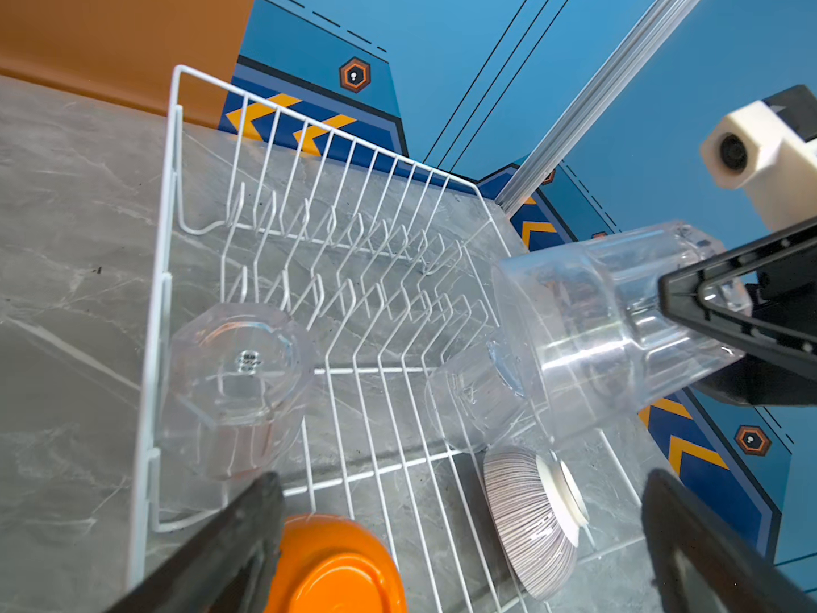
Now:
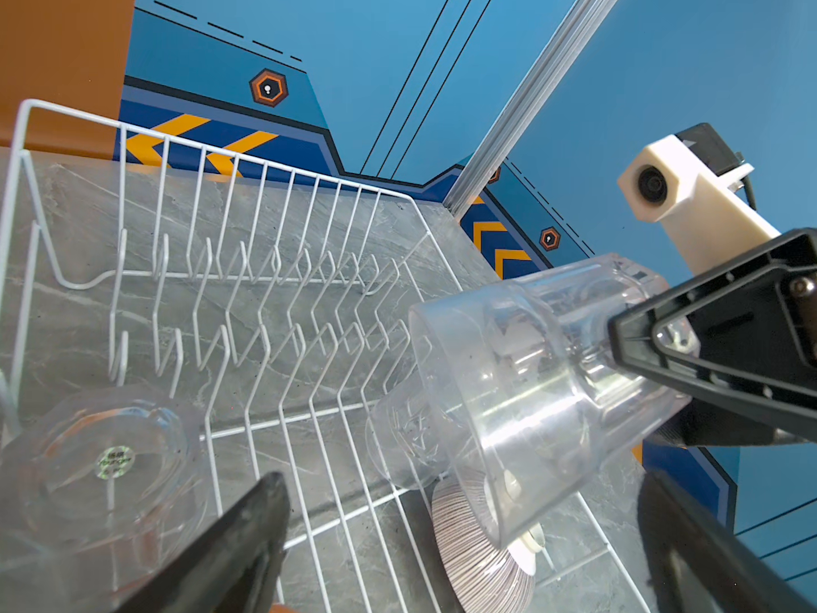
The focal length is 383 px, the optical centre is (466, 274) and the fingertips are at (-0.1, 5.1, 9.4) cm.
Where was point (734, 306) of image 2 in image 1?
[798, 274]
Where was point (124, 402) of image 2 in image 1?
[254, 317]
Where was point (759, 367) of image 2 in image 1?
[815, 329]
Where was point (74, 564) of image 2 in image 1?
[212, 441]
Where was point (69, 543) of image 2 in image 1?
[220, 415]
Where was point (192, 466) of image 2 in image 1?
[304, 378]
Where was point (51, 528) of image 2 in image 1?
[205, 402]
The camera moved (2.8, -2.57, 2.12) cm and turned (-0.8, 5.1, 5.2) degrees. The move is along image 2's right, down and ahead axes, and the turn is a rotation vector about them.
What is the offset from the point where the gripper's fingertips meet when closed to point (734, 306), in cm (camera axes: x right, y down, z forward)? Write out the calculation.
Same point in image 1: (798, 274)
Lens distortion: small
Corrected for the turn = (798, 274) rotated by (0.8, -5.1, -5.2) degrees = (741, 242)
Shift in y = 242 − 306 = -64 px
Pixels from centre = 242 − 274 = -32 px
Depth = (focal length × move down − pixels from centre × move ahead) ÷ shift = (383 × (-2.57) − (-32) × 2.12) ÷ (-64) = (-984.31 − (-67.84)) ÷ (-64) = -916.47 ÷ (-64) = 14.3 cm
Right of the camera = (x − centre x) × depth ÷ focal length = (734 − 466) × 14.3 ÷ 383 = 10.0 cm
Down from the camera = (y − centre y) × depth ÷ focal length = (306 − 274) × 14.3 ÷ 383 = 1.2 cm
Offset = (right, down, depth) − fingertips = (10.0, 1.2, 14.3) − (-0.1, 5.1, 9.4) = (10.1, -3.9, 4.9) cm
Between the fingers? no
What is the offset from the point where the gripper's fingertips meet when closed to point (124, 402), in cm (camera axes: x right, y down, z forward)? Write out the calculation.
Same point in image 1: (254, 317)
Lens distortion: small
Corrected for the turn = (254, 317) rotated by (0.8, -5.1, -5.2) degrees = (212, 335)
Shift in x = 212 − 124 = 88 px
Pixels from centre = 212 − 466 = -254 px
Depth = (focal length × move right − pixels from centre × move ahead) ÷ shift = (383 × 2.8 − (-254) × 2.12) ÷ 88 = (1072.4 − (-538.48)) ÷ 88 = 1610.88 ÷ 88 = 18.3 cm
Right of the camera ≈ -16.4 cm
Down from the camera ≈ 5.8 cm
Offset = (right, down, depth) − fingertips = (-16.4, 5.8, 18.3) − (-0.1, 5.1, 9.4) = (-16.3, 0.7, 8.9) cm
Between the fingers? no
